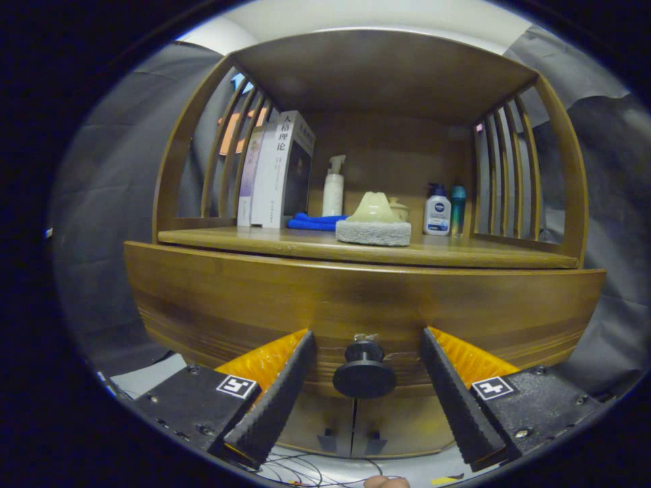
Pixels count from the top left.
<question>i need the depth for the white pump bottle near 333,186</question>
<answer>approx. 46.3cm</answer>
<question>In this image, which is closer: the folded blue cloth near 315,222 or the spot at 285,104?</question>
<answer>the folded blue cloth near 315,222</answer>
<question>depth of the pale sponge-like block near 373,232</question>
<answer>approx. 18.5cm</answer>
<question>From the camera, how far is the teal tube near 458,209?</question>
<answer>approx. 44.3cm</answer>
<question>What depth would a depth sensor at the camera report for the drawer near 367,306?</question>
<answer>approx. 14.0cm</answer>
